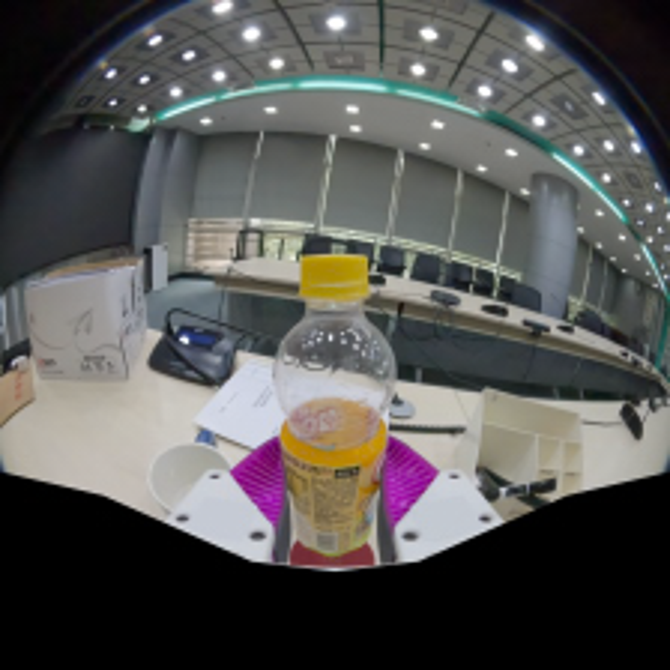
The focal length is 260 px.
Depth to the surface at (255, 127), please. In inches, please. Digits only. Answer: 140.0
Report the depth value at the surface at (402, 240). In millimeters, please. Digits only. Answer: 4890
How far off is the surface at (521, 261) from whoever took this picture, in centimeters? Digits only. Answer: 508.9
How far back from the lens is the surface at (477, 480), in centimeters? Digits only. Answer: 24.6
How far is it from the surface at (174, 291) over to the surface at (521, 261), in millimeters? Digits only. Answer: 7471
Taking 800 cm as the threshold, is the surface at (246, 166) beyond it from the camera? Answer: no
